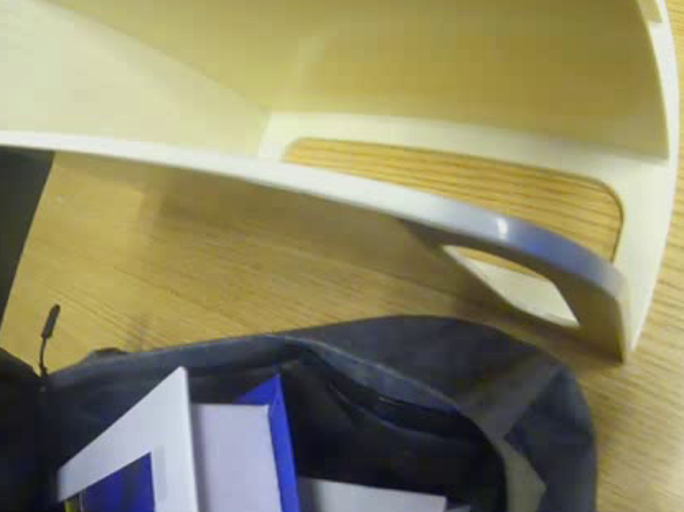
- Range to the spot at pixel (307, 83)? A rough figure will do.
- 9 in
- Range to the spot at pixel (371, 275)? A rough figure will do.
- 10 in
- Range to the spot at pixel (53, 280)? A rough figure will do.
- 16 in
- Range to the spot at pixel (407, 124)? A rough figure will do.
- 9 in
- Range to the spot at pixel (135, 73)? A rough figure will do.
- 8 in
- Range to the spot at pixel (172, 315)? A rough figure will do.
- 13 in
